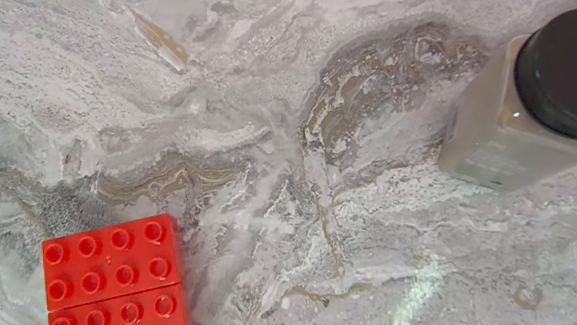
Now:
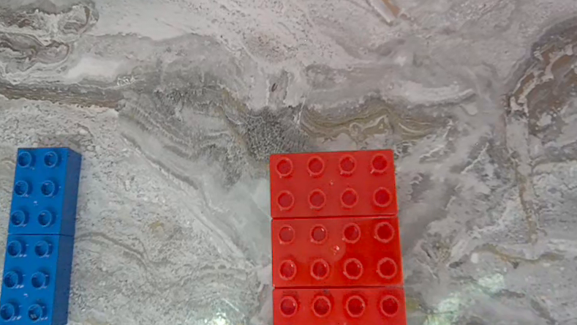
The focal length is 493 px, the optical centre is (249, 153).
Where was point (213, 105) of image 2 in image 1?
[5, 189]
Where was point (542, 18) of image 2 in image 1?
[328, 43]
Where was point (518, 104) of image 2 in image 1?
[312, 134]
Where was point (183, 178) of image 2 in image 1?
out of view
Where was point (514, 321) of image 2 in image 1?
out of view
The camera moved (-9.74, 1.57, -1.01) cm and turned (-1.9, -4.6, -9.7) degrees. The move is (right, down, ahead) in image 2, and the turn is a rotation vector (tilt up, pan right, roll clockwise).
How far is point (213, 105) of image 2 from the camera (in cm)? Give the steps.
Same point in image 1: (5, 189)
Lens distortion: small
Without the rotation = (5, 189) rotated by (1.9, 4.6, 9.7) degrees = (51, 135)
Disparity in x = 51 - 213 = -162 px
Pixels from centre = 51 - 249 = -198 px
Depth = (focal length * move right - pixels from centre * move ahead) / disparity = (493 * (-9.74) - (-198) * (-1.01)) / (-162) = (-4801.82 - 199.98) / (-162) = -5001.8 / (-162) = 30.9 cm
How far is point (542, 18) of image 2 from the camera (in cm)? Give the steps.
Same point in image 1: (328, 43)
Lens distortion: small, but non-square pixels can throw off triangulation
Depth by eye ≈ 30.0 cm
